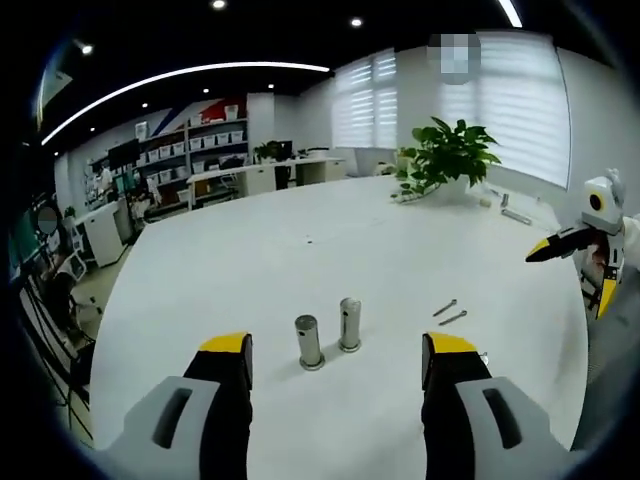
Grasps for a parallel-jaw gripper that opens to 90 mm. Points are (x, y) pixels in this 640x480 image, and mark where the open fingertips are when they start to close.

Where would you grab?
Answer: [[327, 318], [372, 331]]

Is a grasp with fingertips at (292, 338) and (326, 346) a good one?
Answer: Yes

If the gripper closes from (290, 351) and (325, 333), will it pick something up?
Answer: Yes

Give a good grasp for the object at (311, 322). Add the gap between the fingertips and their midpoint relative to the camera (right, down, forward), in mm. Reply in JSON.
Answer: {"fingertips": [[287, 345], [330, 339]], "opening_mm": 41, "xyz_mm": [-23, 94, 185]}

